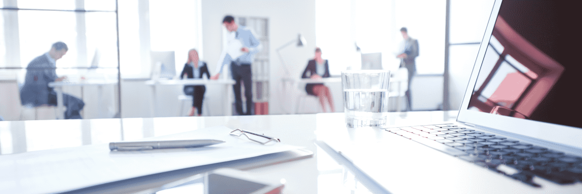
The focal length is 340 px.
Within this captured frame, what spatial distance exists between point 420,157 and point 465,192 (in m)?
0.10

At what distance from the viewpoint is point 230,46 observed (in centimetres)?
380

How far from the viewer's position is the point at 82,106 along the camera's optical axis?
11.8ft

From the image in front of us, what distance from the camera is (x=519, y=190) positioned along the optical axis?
9.1 inches

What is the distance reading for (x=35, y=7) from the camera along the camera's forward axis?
3467 mm

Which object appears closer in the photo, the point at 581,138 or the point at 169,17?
the point at 581,138

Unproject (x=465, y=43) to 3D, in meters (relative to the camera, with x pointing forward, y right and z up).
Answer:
(3.97, 2.05, 0.62)

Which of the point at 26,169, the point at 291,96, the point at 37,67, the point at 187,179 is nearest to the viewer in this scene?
the point at 187,179

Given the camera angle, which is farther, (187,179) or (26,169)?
(26,169)

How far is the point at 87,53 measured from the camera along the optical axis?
3.80m

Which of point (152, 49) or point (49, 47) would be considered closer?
point (49, 47)

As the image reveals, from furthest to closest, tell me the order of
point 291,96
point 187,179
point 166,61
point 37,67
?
point 291,96 → point 166,61 → point 37,67 → point 187,179

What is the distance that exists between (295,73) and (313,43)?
57cm

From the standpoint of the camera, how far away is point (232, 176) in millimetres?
263

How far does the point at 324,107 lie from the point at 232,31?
5.44 feet

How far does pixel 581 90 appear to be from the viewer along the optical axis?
35 centimetres

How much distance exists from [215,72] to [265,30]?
1013mm

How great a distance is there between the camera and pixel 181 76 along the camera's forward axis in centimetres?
423

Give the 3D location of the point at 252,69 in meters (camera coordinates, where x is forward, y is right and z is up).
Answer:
(5.07, -0.57, 0.42)

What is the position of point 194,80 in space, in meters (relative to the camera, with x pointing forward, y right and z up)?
(3.64, -1.04, 0.18)

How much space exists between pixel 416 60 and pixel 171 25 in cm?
342

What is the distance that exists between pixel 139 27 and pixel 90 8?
0.61 meters

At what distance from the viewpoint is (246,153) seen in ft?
1.16
